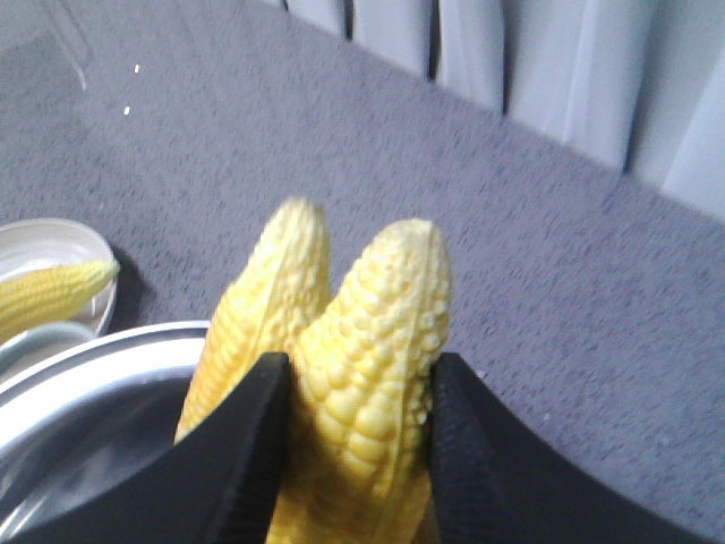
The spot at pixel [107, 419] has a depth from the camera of 238 millimetres.
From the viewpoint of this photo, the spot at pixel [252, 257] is 167 millimetres away.
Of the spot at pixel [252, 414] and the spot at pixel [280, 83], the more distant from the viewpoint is the spot at pixel [280, 83].
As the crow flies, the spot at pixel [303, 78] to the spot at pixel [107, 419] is 427 millimetres.
